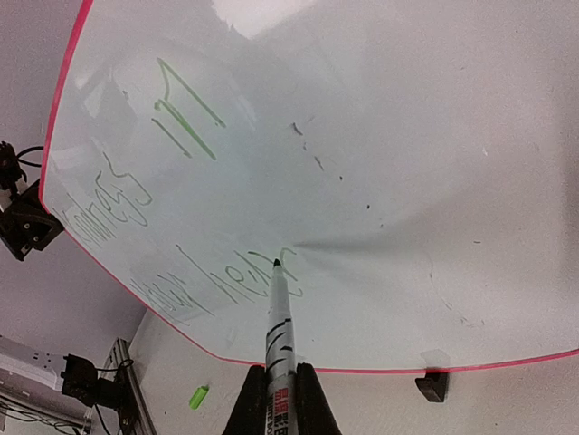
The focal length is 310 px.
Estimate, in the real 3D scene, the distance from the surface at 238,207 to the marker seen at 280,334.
6.8 cm
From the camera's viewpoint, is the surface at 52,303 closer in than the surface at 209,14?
nope
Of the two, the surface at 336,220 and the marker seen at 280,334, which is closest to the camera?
the marker seen at 280,334
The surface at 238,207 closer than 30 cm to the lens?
yep
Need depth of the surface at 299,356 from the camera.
25.7 cm
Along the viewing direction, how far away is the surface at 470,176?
9.2 cm
